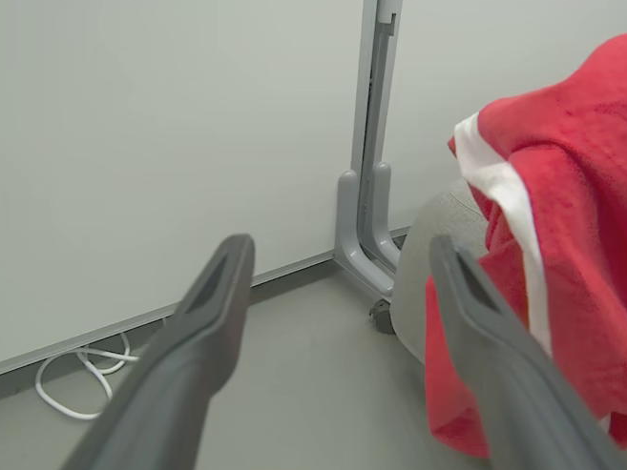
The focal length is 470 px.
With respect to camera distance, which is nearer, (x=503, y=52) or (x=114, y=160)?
(x=114, y=160)

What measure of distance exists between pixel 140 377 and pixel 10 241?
0.610m

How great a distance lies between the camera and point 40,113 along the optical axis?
1.758 feet

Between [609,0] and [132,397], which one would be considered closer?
[132,397]

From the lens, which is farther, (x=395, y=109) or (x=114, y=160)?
(x=395, y=109)

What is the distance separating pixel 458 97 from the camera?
2.843ft

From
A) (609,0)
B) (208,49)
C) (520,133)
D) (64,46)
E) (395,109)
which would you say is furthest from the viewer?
(609,0)

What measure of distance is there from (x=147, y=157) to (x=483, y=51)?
62.7 centimetres

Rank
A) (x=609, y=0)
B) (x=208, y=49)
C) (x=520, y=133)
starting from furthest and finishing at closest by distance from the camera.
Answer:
(x=609, y=0)
(x=208, y=49)
(x=520, y=133)

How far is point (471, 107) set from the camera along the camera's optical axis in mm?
893

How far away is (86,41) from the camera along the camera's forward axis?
20.62 inches

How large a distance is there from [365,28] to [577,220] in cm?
65.1

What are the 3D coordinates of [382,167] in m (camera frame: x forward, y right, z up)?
(0.847, 0.128, 0.125)

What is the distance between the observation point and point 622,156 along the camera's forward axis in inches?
5.04

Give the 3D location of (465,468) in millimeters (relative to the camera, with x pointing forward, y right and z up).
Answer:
(600, 198, -305)

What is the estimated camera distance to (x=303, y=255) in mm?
850

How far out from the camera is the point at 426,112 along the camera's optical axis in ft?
2.770

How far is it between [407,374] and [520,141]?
0.653 metres

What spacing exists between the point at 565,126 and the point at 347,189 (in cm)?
69.8

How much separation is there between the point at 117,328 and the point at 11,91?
0.358 m

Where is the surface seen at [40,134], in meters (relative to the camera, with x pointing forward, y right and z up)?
(0.546, -0.307, 0.114)

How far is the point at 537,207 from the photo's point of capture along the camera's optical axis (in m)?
0.127

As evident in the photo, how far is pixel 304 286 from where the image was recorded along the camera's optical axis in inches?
36.24
